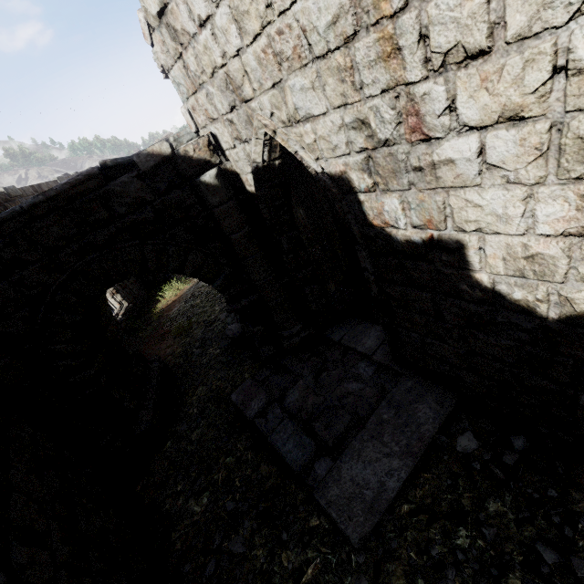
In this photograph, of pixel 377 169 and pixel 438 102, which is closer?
pixel 438 102

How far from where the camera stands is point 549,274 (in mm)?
2281

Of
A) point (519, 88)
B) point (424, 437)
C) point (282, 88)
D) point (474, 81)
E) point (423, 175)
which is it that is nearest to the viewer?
point (519, 88)

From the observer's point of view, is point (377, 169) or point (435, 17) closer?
point (435, 17)

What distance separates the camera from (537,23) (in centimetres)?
154

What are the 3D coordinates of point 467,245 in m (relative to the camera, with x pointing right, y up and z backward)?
(1.59, 0.42, -2.64)

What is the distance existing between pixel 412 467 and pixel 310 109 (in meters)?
4.39

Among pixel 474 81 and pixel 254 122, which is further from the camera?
pixel 254 122

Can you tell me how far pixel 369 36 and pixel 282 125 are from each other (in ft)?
4.59

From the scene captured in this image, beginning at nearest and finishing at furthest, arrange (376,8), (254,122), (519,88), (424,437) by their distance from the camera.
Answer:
(519,88) → (376,8) → (254,122) → (424,437)

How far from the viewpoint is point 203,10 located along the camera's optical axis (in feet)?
10.3

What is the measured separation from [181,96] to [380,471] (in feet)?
20.3

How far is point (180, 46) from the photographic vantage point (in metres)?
3.82

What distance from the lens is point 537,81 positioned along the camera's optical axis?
1675 mm

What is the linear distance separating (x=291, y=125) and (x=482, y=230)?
88.6 inches

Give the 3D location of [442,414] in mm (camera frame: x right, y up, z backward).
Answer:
(2080, -1701, -4047)

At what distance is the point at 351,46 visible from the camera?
2283mm

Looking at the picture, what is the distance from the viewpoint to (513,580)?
2.71 m

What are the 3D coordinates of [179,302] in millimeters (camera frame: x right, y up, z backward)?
(-5099, -475, -13211)

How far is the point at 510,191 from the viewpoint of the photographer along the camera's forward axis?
6.95 feet

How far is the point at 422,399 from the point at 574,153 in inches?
139

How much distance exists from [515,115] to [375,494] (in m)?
4.08

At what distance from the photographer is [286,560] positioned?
141 inches
